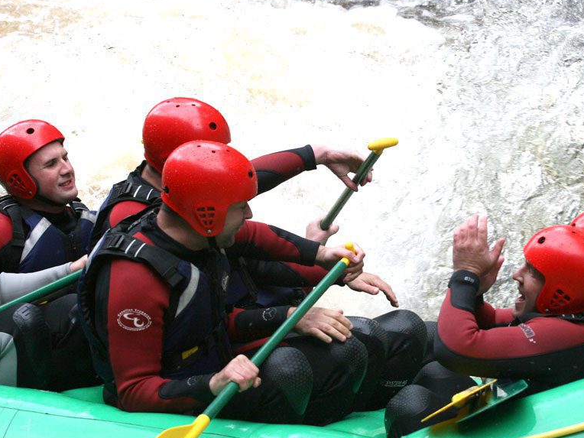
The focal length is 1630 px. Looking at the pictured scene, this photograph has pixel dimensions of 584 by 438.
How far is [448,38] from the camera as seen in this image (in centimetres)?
1323

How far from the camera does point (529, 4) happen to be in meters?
13.3

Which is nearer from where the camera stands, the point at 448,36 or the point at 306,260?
the point at 306,260

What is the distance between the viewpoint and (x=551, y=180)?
10.1 meters

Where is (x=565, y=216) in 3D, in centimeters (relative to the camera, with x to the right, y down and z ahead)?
(161, -1, 960)

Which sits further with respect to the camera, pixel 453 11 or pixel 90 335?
pixel 453 11

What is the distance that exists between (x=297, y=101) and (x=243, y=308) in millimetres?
6494

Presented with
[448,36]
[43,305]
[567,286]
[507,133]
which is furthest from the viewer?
[448,36]

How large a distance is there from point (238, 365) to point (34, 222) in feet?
7.12

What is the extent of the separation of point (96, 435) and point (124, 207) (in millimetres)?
1303

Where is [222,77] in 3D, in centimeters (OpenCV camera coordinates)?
(-54, -109, 1254)

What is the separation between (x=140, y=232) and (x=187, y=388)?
1.59ft

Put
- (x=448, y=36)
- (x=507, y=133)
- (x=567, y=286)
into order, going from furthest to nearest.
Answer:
1. (x=448, y=36)
2. (x=507, y=133)
3. (x=567, y=286)

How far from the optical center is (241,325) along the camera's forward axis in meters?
5.57

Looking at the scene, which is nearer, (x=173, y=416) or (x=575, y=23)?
(x=173, y=416)

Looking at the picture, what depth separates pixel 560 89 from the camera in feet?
37.0

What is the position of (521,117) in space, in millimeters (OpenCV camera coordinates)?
(1555, -688, 11031)

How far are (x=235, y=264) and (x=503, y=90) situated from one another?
19.7ft

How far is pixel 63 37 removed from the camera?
13510 millimetres

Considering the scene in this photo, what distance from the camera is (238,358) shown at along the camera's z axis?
461 centimetres

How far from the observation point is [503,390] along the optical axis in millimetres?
4440

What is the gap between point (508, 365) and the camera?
447 cm

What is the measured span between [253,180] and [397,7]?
9.76 metres
